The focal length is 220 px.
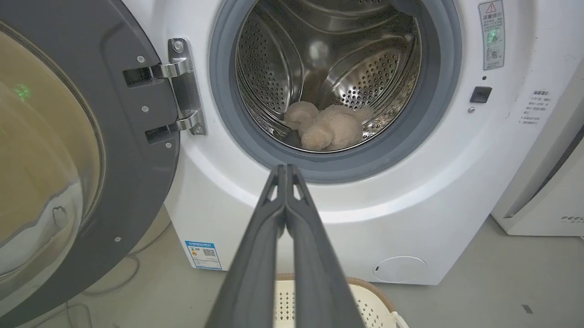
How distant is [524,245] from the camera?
0.633 m

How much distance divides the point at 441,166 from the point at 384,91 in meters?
0.385

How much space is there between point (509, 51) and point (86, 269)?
63.4cm

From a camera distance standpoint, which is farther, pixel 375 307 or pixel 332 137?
pixel 332 137

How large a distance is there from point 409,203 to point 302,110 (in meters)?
0.370

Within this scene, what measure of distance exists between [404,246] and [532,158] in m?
0.487

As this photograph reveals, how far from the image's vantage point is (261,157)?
386 millimetres

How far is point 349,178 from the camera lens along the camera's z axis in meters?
0.390

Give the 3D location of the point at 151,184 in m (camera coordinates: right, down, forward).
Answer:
(-0.195, 0.037, 0.316)

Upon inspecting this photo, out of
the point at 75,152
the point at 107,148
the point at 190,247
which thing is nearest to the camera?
the point at 75,152

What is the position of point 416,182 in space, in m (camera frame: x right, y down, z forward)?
(0.222, 0.042, 0.383)

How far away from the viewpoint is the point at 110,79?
23.8 cm

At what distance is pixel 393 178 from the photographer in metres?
0.385

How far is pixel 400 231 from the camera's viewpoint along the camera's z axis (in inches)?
16.64

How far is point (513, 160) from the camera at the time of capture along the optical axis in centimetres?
32.1

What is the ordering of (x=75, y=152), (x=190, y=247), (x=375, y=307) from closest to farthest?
(x=75, y=152) < (x=375, y=307) < (x=190, y=247)

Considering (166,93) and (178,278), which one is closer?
(166,93)

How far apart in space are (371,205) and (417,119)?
17.3cm

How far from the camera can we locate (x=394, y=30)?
603 mm

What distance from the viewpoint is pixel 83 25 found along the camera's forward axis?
0.205 metres

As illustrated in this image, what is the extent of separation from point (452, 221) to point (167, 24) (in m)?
0.553

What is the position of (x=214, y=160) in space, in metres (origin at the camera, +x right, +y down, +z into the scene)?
(-0.132, 0.003, 0.397)

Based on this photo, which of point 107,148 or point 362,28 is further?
point 362,28
